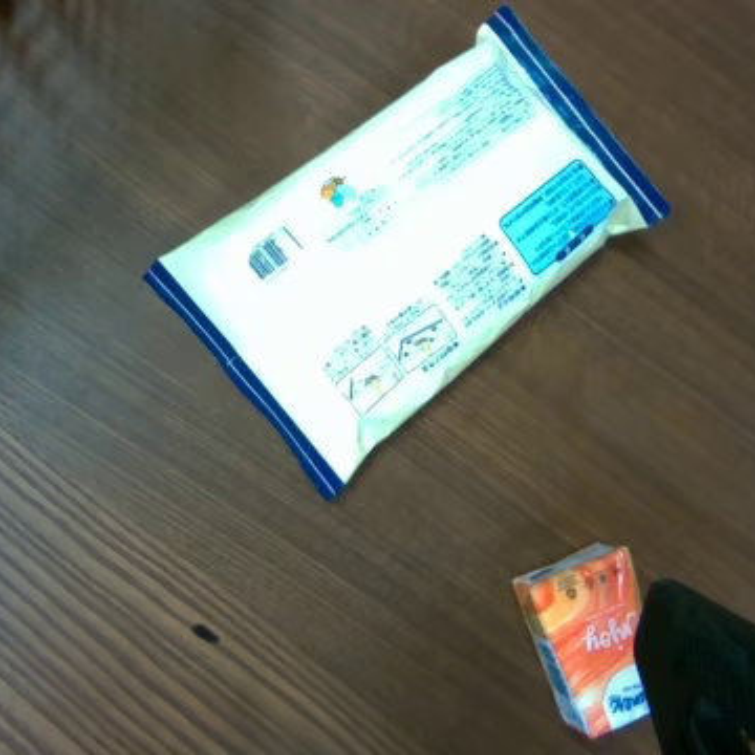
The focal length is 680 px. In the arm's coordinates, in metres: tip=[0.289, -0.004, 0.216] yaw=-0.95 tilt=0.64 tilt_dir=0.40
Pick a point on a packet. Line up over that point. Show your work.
Packet: at (355, 284)
Going straight down, the gripper lands at: (215, 533)
Error right in the image ≈ 0.062 m
Error up in the image ≈ 0.118 m
Image right, in the arm's axes = (cos(yaw), sin(yaw)) = (cos(-0.95), sin(-0.95)) = (0.582, -0.813)
Image up, in the arm's axes = (-sin(yaw), cos(yaw)) = (0.813, 0.582)
Move = error right * image right + error up * image up = 0.062 * (0.582, -0.813) + 0.118 * (0.813, 0.582) = (0.132, 0.018) m
Target = tip + move = (0.289, -0.004) + (0.132, 0.018) = (0.421, 0.014) m
Distance to move = sqrt(0.132^2 + 0.018^2) = 0.133 m
Lined up before moving (within 0.02 m)? 0.133 >= 0.02, so no
